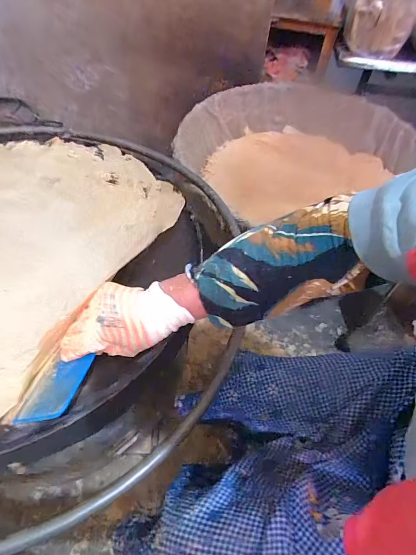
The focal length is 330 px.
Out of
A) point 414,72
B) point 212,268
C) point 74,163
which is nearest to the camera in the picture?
point 212,268

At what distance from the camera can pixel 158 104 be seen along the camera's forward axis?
4.554 ft

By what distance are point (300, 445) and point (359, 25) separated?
1.07 metres

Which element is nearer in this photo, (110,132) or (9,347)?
(9,347)

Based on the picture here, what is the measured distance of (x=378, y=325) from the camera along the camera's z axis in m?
1.07

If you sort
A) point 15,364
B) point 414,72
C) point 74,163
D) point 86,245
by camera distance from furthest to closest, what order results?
point 414,72, point 74,163, point 86,245, point 15,364

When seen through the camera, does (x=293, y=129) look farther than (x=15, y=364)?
Yes

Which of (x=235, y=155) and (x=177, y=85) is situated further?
(x=177, y=85)

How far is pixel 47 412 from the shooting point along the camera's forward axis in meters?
0.33

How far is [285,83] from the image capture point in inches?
43.72

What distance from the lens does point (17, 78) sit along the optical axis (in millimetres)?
1330

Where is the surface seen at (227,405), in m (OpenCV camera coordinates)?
(0.031, 0.210, 0.517)

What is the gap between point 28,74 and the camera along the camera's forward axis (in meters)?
1.31

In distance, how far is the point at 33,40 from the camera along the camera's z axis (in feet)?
4.13

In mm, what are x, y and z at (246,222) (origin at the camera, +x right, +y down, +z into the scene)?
(87, -122, 756)

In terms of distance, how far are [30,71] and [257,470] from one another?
1.53 m

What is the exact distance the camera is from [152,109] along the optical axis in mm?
1397

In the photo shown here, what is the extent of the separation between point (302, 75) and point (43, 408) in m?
1.15

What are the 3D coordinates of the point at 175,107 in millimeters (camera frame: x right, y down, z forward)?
(-134, -693, 1409)

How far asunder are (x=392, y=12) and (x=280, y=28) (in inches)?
12.46

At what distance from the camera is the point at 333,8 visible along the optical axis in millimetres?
1132

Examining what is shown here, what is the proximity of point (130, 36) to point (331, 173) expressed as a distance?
851mm

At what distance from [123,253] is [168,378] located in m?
0.55
